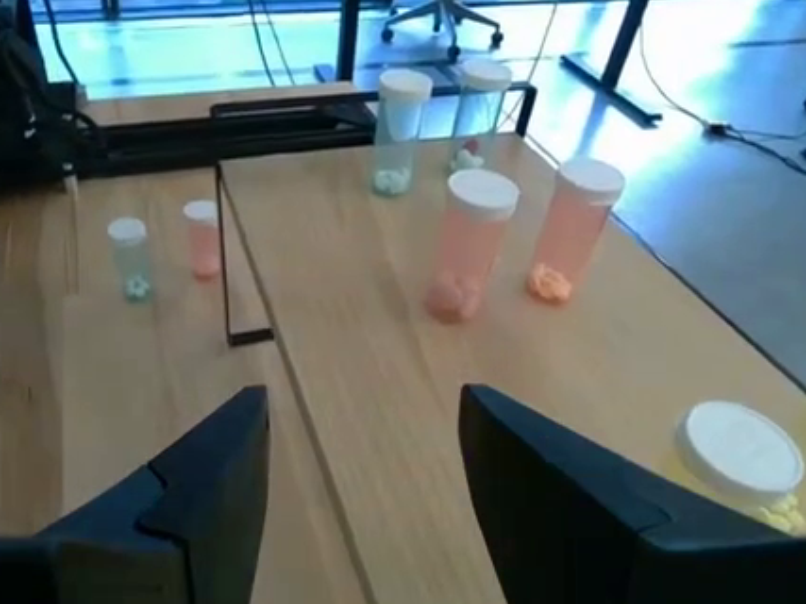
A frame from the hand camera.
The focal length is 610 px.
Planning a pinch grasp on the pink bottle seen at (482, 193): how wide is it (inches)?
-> 0.9 in
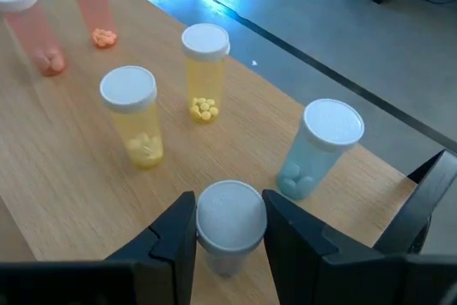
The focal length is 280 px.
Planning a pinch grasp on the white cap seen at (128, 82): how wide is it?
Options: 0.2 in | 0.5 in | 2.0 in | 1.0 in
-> 1.0 in
